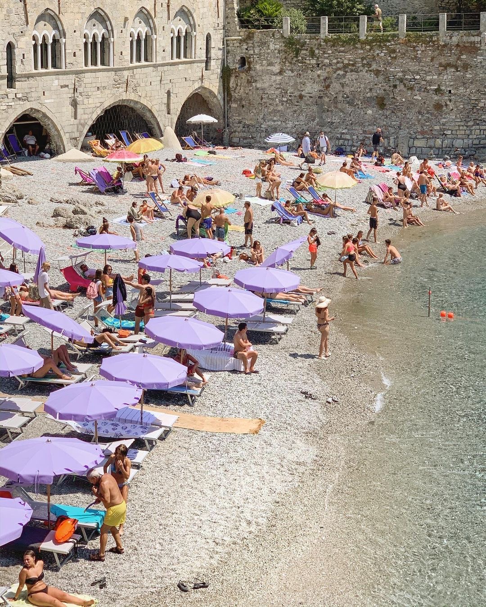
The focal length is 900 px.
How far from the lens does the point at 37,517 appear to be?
1112 cm

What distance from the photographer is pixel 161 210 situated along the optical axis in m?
25.7

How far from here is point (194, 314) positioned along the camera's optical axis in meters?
18.5

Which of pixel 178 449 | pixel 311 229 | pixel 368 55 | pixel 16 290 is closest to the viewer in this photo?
pixel 178 449

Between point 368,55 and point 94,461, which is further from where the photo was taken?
point 368,55

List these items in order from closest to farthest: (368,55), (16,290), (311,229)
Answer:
(16,290) → (311,229) → (368,55)

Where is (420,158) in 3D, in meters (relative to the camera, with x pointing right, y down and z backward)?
(7.18, -5.86, -36.31)

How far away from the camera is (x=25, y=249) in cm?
1855

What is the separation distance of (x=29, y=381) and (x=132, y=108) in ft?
71.0

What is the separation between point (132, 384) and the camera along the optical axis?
1341 cm

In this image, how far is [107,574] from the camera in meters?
10.5

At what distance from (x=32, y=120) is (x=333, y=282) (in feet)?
50.1

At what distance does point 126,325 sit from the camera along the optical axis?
17.8m

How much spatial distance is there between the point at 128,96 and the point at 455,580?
2548 cm

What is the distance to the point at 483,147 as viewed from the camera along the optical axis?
35.8m

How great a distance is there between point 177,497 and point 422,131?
27025 millimetres

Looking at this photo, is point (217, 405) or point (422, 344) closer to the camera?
point (217, 405)

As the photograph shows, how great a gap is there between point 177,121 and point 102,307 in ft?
70.5

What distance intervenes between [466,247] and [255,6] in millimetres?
16742

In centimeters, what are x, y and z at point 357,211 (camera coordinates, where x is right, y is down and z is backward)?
(369, -297, -2888)

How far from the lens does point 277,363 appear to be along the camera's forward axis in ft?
55.7

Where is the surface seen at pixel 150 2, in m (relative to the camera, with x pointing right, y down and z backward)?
(-3.40, -11.05, -32.91)
